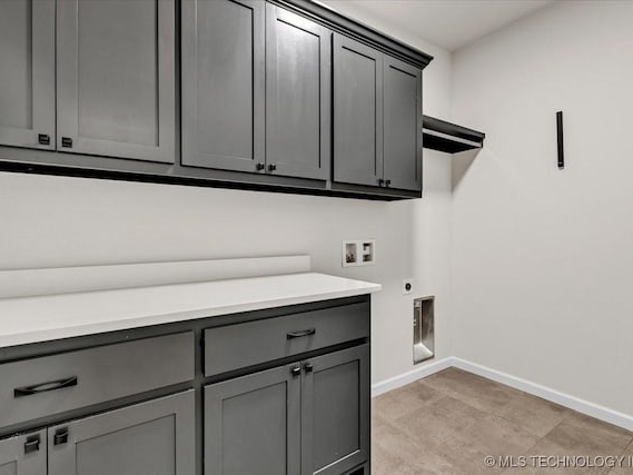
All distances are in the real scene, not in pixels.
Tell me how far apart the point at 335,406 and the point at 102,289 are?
112 cm

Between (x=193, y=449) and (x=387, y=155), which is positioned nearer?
(x=193, y=449)

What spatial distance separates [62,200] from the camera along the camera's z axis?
1501 millimetres

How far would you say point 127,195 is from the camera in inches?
64.4

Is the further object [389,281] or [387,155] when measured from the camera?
[389,281]

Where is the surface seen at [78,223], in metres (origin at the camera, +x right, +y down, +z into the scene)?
(-1.00, -0.06, 1.53)

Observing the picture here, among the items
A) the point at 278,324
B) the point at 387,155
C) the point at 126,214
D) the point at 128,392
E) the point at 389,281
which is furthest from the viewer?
the point at 389,281

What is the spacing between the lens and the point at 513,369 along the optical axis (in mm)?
2599

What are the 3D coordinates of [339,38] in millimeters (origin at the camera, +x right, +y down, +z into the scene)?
(125, -1042, 1845)

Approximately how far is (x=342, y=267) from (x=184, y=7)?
5.25ft

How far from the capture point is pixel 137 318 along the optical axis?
109 centimetres

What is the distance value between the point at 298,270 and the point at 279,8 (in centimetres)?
135

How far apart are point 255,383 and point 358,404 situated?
0.57m

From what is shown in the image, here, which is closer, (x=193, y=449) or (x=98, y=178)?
(x=193, y=449)

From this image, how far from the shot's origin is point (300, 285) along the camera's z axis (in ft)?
5.53

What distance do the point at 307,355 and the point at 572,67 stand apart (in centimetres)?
248

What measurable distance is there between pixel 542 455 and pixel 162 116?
243cm

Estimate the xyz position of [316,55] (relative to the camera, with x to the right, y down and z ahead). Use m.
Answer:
(0.00, -0.91, 1.77)

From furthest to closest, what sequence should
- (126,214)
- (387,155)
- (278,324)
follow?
(387,155) → (126,214) → (278,324)

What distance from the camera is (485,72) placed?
2.76 m

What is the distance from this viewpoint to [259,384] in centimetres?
135

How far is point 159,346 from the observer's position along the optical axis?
1.15 metres

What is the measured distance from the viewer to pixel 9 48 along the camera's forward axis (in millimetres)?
1133
